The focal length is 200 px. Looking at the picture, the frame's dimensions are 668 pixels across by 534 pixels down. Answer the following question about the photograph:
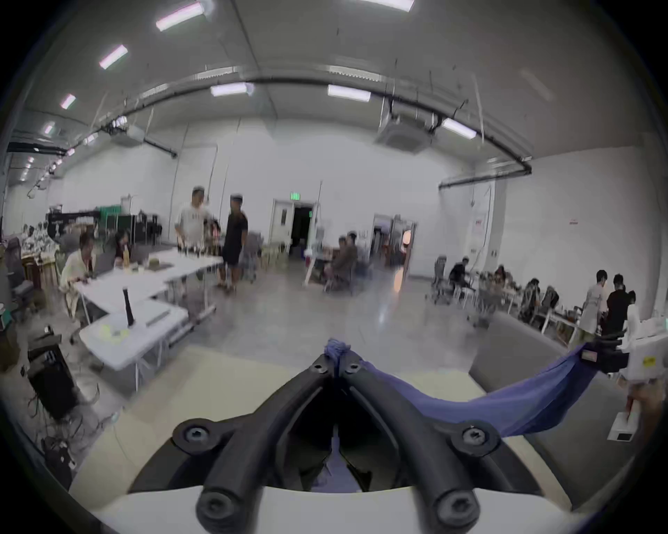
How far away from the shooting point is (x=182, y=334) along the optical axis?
1.653 meters

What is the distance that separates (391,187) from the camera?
6.497m

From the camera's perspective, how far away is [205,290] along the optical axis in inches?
88.50

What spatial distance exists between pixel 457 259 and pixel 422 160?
13.878 ft

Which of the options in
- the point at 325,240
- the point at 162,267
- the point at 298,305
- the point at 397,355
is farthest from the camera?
the point at 325,240

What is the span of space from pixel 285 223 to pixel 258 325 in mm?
4798

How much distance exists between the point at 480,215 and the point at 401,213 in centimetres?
335.2

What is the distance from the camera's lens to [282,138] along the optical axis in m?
5.859

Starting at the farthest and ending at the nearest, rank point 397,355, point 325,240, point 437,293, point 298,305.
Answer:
point 325,240 > point 437,293 > point 298,305 > point 397,355

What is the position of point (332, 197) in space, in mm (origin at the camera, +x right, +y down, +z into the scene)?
(-77, -2388, 6442)

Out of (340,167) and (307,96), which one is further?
(340,167)

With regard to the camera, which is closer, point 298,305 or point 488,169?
point 298,305

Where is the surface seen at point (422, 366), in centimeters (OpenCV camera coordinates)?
(101.6, 114.3, 197.1)

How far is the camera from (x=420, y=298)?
471.3 centimetres

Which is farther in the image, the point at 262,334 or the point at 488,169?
the point at 488,169

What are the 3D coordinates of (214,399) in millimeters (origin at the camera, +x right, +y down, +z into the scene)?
(-564, 621, 681)

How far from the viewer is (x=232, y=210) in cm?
272.6

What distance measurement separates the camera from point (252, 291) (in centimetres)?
347.9

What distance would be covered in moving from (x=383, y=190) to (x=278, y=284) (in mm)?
4866

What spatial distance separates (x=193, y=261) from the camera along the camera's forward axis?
6.499 feet

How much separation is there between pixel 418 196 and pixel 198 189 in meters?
6.807

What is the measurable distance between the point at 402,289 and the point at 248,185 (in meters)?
6.058

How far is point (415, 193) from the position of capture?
6.588m
